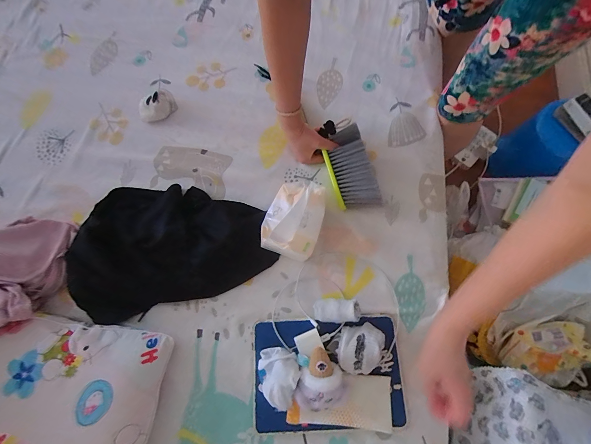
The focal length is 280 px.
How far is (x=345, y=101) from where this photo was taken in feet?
2.181

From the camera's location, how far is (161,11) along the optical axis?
743 millimetres

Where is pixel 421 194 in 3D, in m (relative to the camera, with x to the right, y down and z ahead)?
(0.263, -0.056, 0.585)

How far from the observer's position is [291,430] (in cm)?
46.1

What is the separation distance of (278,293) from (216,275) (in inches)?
4.76

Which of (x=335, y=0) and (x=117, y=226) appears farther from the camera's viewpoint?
(x=335, y=0)

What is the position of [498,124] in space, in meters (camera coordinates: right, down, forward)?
(0.711, -0.338, 0.983)

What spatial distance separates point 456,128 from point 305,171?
1.150 ft

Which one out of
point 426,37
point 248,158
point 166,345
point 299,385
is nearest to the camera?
point 299,385

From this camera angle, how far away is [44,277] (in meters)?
0.522

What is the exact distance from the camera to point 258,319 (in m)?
0.522

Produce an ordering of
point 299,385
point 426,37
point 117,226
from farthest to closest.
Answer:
point 426,37
point 117,226
point 299,385

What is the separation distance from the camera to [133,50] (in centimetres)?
71.8

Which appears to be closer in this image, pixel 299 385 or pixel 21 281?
pixel 299 385

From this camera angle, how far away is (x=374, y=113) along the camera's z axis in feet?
2.141

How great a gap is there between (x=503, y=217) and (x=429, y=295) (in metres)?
0.492

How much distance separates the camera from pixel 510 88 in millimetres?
516

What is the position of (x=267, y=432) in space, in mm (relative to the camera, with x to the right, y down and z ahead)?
(-46, 344, 461)

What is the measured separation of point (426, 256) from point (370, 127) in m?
0.308

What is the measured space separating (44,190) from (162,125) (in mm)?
281

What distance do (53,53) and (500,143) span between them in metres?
1.368

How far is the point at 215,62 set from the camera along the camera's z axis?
2.332ft

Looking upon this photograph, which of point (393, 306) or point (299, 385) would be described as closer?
point (299, 385)
